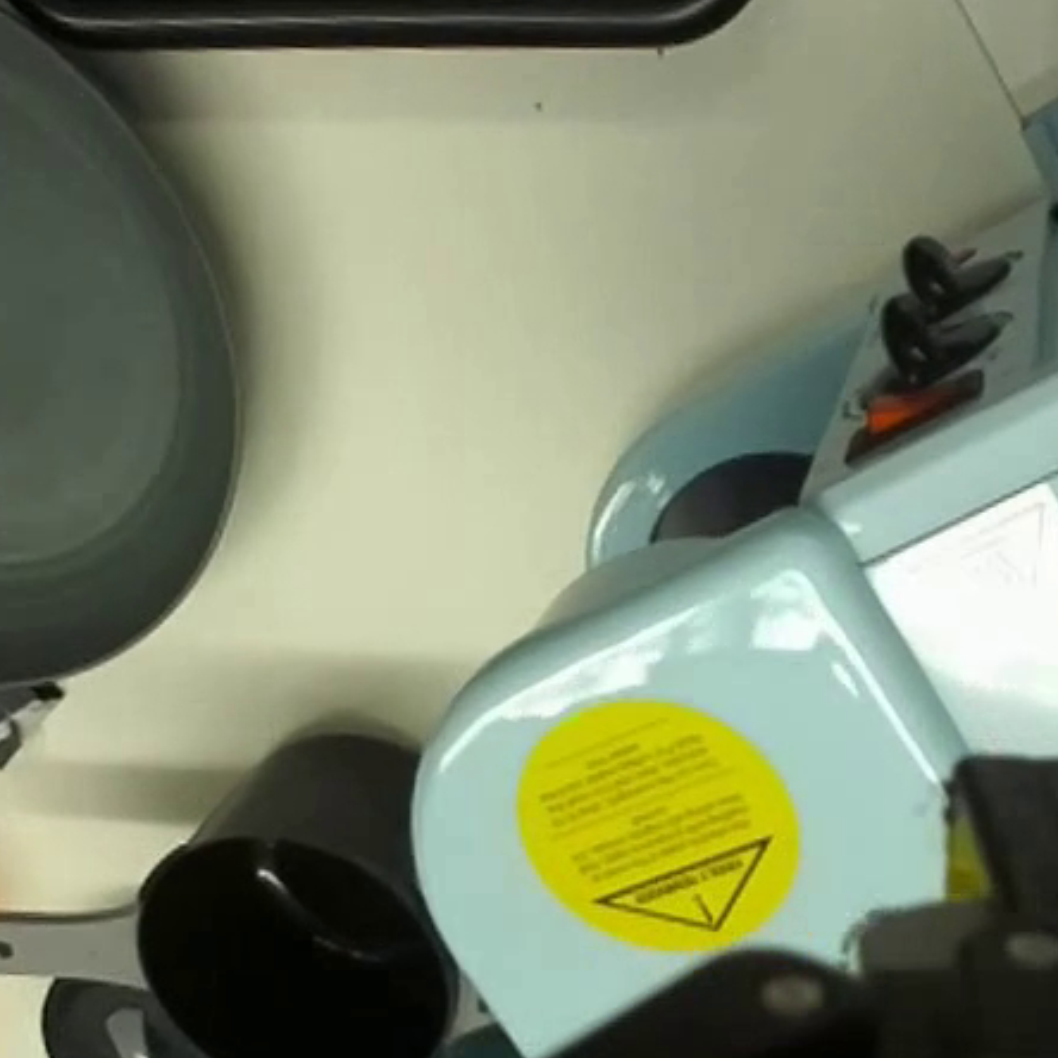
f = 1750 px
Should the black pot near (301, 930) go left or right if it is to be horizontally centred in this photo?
right
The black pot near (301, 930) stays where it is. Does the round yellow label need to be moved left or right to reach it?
left
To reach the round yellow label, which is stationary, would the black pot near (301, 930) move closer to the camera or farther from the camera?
closer
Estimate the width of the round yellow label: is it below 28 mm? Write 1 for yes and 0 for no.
0
